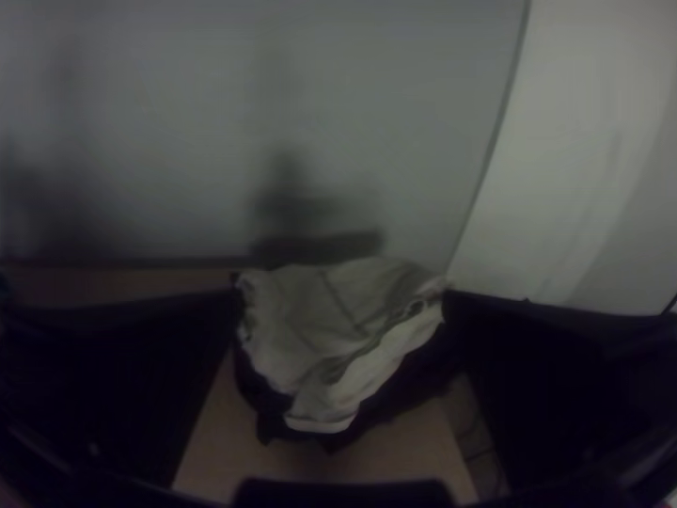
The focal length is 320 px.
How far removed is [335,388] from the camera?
0.35m

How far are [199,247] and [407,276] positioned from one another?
543 mm

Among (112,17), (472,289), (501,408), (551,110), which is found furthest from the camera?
(472,289)

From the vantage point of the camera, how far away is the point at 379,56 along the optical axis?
52.8cm

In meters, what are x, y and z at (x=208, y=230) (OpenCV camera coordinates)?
(-0.311, -0.052, 0.728)

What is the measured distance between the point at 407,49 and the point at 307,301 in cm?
49.7

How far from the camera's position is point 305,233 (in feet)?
2.60

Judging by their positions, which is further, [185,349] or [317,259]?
[317,259]

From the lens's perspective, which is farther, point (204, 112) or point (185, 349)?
point (204, 112)

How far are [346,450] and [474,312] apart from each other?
426mm

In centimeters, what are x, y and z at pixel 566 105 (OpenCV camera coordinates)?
(63.2, -38.8, 65.5)

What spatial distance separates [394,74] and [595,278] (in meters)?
1.51

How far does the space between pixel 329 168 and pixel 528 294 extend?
3.755 feet

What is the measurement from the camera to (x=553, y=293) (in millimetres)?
1365

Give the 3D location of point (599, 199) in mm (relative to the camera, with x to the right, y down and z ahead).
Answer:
(1041, -180, 965)

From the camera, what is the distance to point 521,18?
48.5 cm

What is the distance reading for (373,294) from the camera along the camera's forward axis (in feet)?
1.49

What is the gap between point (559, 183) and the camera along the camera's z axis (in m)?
0.85

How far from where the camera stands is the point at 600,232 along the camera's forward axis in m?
1.13

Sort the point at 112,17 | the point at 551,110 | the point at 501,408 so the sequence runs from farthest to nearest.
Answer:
the point at 551,110, the point at 112,17, the point at 501,408

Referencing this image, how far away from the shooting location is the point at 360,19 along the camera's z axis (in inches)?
18.53

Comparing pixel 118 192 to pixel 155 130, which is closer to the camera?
pixel 155 130

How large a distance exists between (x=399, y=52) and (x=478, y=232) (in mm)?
598
